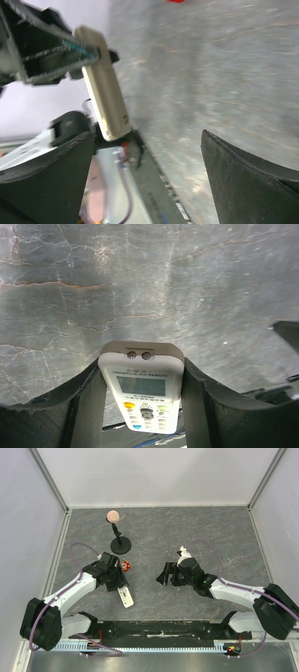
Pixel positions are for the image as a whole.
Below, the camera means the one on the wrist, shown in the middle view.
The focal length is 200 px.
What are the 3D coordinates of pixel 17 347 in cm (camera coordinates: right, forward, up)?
(-10.3, 15.4, -0.9)

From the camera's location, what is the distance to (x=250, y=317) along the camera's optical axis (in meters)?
0.281

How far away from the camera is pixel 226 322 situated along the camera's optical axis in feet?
0.854

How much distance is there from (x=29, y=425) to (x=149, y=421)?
134 mm

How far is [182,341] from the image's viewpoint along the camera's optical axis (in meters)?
0.240

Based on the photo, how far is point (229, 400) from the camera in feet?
0.243

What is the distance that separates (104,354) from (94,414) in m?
0.032

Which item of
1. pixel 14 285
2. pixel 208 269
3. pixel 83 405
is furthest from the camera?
pixel 208 269

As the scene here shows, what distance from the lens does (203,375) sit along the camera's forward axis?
107mm

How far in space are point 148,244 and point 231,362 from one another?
0.237 metres

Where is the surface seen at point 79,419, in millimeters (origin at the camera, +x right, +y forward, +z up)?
(-28, 81, -34)

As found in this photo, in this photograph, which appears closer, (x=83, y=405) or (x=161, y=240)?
(x=83, y=405)

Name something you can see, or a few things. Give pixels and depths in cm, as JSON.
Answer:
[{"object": "white remote control", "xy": [142, 392], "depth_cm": 13.1}]

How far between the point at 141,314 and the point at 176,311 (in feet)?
0.138

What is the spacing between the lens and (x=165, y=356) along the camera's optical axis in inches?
4.23

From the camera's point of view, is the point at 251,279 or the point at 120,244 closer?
the point at 120,244

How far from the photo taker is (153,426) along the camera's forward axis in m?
0.177

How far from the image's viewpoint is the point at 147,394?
5.20 inches
